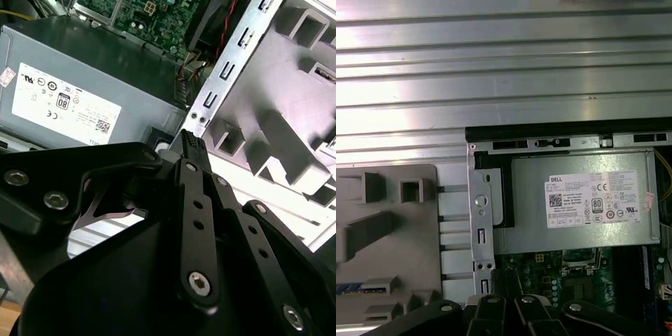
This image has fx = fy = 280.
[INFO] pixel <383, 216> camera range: 14 in
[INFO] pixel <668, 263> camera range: 15 in
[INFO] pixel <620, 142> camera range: 9 in
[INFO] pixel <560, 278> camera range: 14 in
